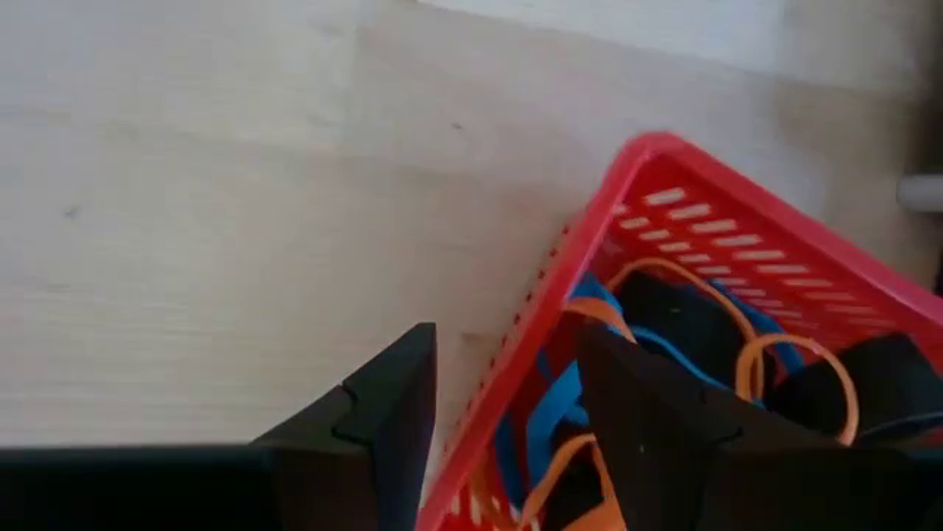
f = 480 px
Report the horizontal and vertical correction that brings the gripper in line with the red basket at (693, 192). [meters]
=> 0.036 m right and 0.035 m up
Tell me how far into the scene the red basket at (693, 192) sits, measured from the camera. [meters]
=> approx. 0.100 m
